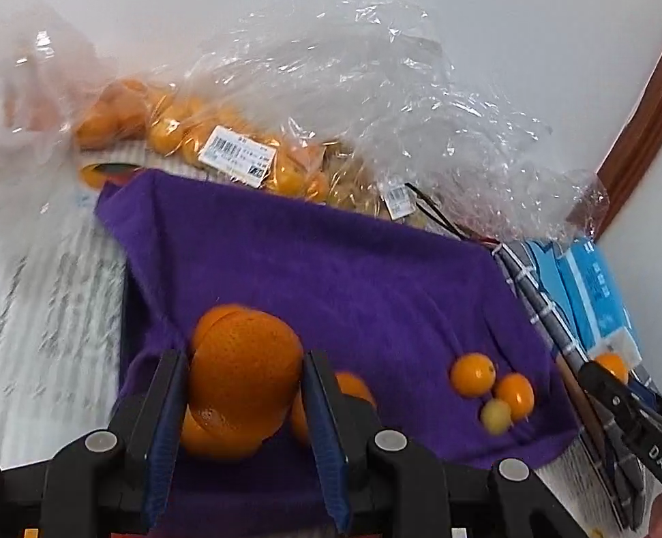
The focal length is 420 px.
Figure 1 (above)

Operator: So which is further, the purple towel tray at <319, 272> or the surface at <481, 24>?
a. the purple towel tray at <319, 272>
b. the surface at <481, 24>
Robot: b.
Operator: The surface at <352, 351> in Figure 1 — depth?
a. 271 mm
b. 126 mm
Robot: a.
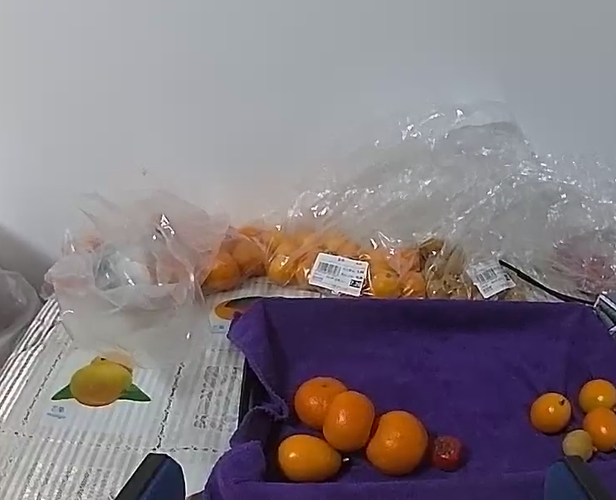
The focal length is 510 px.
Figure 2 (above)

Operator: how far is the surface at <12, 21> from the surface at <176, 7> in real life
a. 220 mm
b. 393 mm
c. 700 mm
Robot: a.
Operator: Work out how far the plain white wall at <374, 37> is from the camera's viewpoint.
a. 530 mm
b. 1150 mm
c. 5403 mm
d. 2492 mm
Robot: a.
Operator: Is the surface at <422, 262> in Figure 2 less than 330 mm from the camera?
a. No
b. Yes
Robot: a.
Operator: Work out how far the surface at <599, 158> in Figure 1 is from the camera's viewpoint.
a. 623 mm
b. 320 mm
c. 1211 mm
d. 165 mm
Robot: a.
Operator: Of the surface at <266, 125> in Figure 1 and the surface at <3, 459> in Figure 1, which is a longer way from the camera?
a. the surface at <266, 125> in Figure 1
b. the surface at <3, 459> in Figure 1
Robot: a.
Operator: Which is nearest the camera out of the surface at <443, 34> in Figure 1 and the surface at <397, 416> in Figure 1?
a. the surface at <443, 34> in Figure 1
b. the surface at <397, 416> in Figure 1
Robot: b.
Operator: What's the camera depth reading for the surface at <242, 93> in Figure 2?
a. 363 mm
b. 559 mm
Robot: b.
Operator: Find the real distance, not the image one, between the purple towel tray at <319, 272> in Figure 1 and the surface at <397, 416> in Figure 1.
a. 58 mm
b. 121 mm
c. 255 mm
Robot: b.
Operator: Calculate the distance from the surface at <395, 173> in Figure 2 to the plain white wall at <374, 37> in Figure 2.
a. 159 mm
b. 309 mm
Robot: a.
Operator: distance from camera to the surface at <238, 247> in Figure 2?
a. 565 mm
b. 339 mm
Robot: a.
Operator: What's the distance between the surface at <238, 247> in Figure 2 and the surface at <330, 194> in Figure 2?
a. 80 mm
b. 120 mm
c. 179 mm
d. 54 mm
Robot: b.
